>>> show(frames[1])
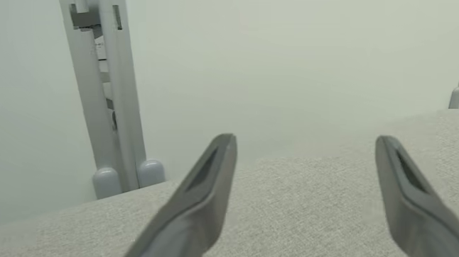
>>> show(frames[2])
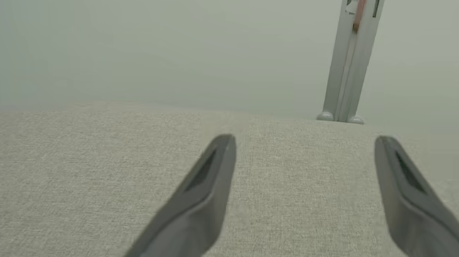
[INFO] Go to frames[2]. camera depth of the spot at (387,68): 71.7 cm
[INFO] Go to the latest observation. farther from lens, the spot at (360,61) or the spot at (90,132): the spot at (360,61)
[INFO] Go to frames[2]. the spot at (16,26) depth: 76.8 cm
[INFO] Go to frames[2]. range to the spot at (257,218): 28.9 cm
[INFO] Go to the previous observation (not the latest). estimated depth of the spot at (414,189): 7.6 cm
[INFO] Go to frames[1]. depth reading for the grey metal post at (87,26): 55.3 cm
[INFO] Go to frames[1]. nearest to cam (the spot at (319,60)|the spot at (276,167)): the spot at (276,167)
